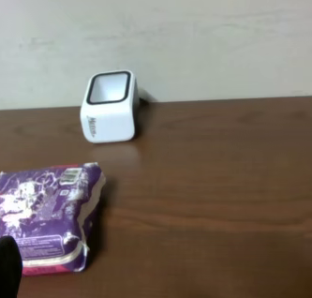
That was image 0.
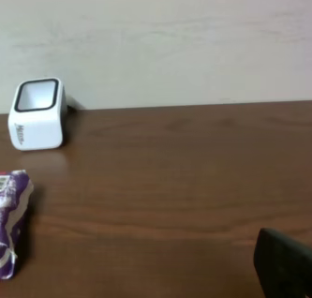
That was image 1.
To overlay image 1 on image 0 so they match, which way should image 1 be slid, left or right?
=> right
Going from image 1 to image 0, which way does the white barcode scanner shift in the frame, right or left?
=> right
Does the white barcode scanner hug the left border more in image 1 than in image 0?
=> yes
